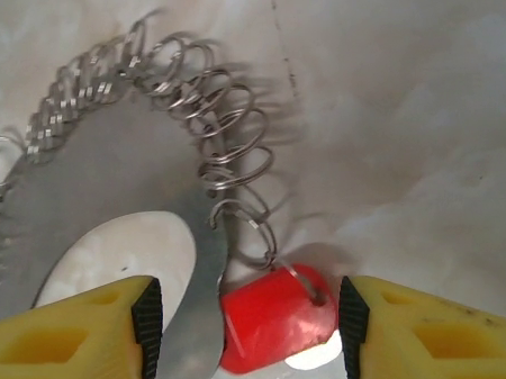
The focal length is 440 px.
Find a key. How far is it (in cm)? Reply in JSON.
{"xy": [271, 317], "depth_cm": 12.2}
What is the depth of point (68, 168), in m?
0.182
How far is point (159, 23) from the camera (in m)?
0.158
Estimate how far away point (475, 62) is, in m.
0.104
